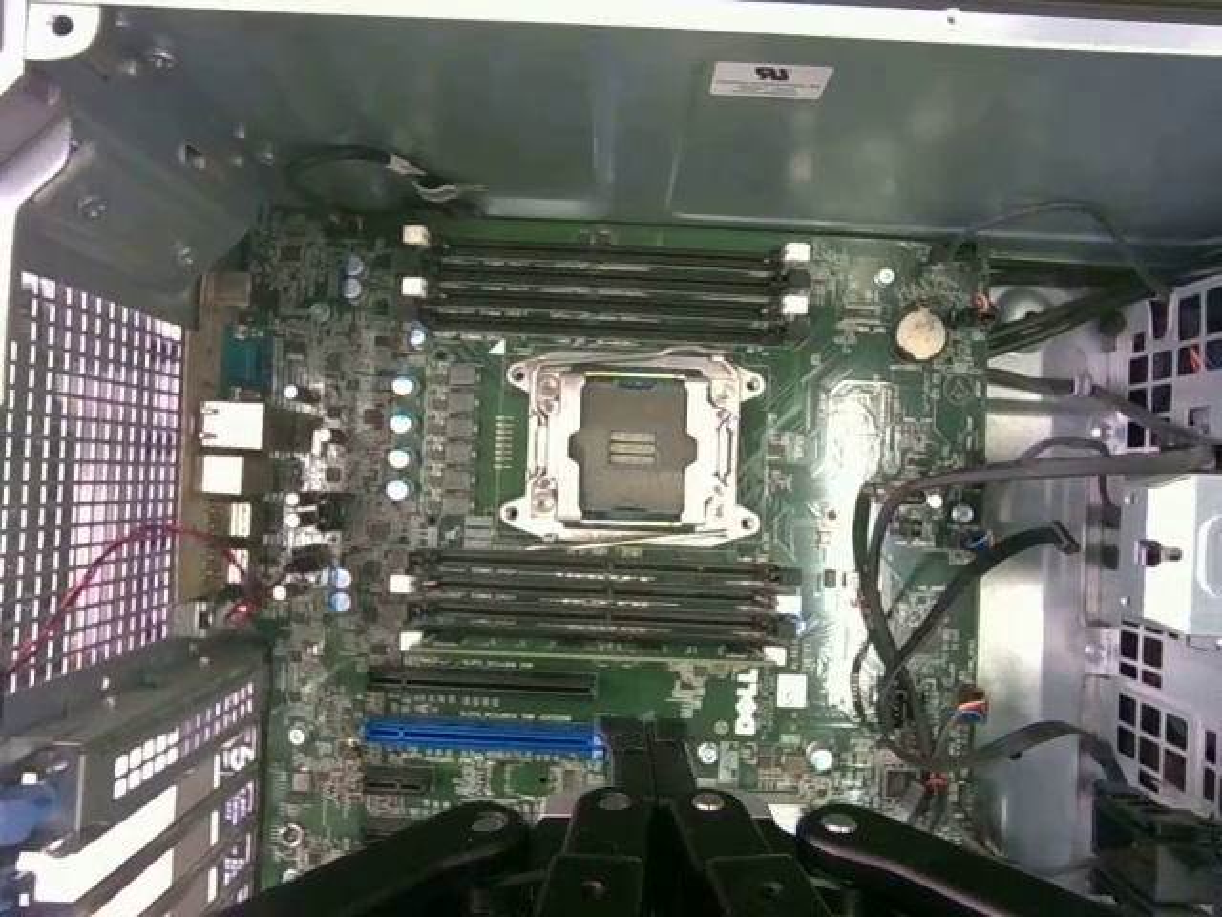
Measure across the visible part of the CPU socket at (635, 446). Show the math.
Actual span ~ 8.5 cm
Opposite edges: (527, 443), (737, 449)
Span in the image = sqrt((737 - 527)**2 + (449 - 443)**2) = 210 px
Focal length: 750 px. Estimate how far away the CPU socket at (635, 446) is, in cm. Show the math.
Distance = focal length * actual span / span in the image = 750 * 8.5 / 210 = 30.4 cm
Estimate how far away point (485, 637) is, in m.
0.305
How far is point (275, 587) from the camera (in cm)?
29.7
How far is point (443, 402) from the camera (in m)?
0.306
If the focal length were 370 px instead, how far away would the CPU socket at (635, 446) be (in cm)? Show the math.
Distance = focal length * actual span / span in the image = 370 * 8.5 / 210 = 15.0 cm
